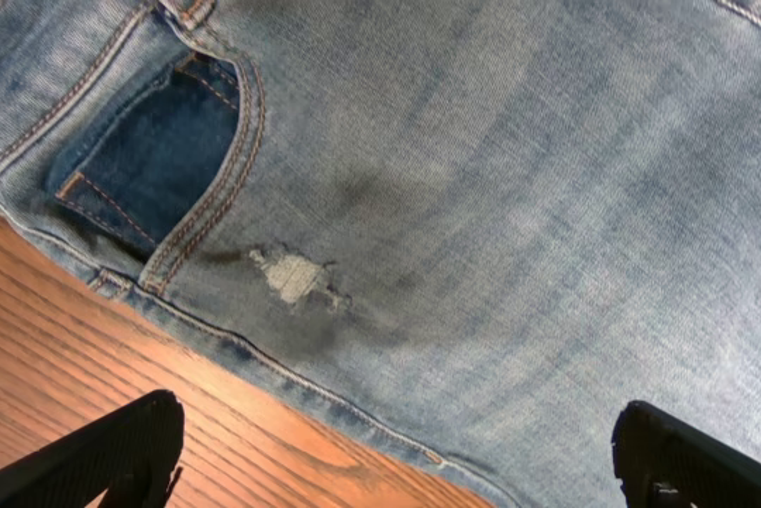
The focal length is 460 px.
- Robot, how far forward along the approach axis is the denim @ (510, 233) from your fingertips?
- 10 centimeters or so.
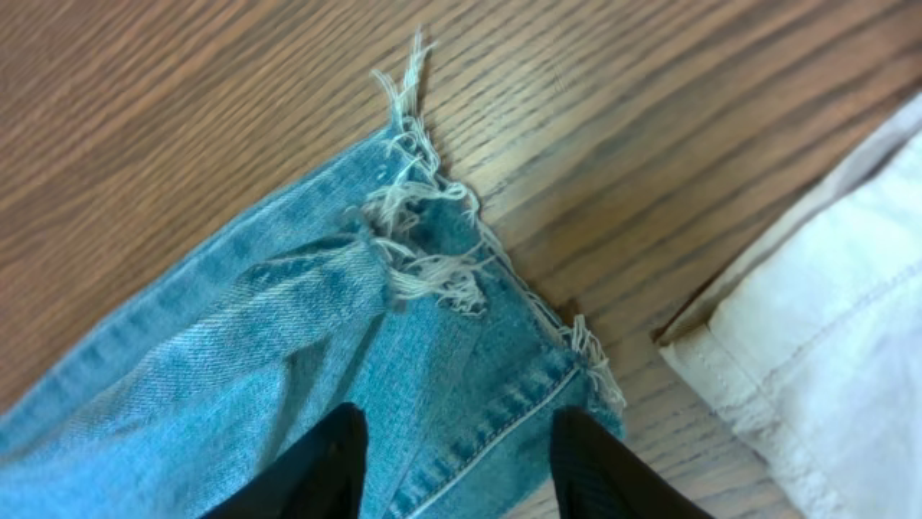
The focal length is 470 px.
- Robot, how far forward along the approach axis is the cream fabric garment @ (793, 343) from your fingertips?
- 4 centimeters or so.
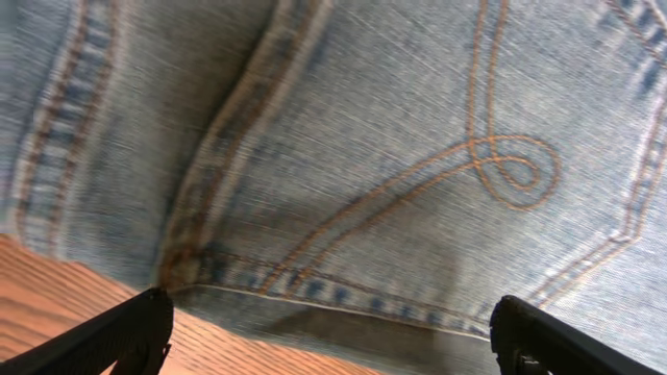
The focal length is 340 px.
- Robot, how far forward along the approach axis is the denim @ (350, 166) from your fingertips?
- 4 centimeters or so.
